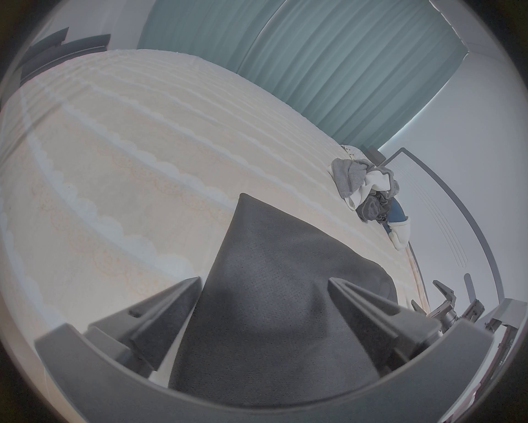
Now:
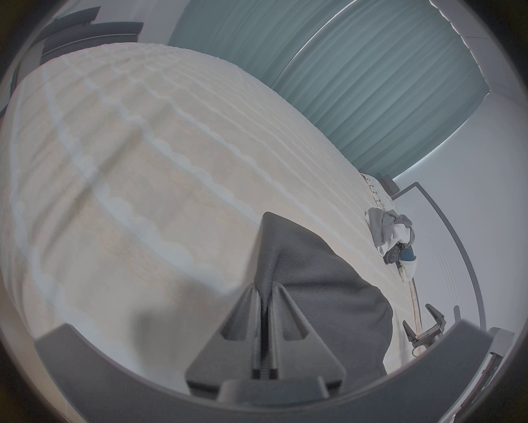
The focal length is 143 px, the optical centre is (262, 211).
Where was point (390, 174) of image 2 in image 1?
[374, 144]
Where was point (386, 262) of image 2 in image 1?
[363, 218]
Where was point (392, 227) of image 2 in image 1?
[364, 175]
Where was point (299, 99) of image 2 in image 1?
[267, 79]
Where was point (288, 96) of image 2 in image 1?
[256, 78]
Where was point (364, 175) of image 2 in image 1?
[344, 146]
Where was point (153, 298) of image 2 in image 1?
moved
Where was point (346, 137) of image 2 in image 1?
[322, 111]
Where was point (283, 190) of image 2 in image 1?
[158, 115]
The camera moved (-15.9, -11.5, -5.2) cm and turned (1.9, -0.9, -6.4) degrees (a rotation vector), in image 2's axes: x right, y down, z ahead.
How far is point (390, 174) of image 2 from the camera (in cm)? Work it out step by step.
Match in image 1: (374, 144)
Lens distortion: too large to triangulate
Estimated depth: about 134.6 cm
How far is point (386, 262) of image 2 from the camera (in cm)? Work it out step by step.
Match in image 1: (363, 218)
Lens distortion: too large to triangulate
Estimated depth: about 37.9 cm
